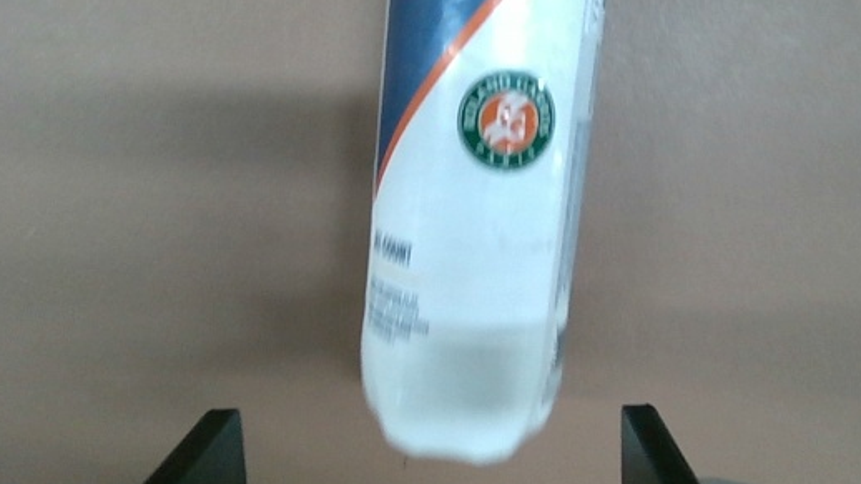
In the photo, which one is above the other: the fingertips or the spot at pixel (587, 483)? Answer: the fingertips
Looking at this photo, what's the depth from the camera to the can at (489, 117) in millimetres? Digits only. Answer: 192
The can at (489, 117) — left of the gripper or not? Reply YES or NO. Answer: NO
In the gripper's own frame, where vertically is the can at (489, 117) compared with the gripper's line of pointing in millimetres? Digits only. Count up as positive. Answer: +76
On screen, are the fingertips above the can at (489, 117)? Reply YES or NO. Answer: NO
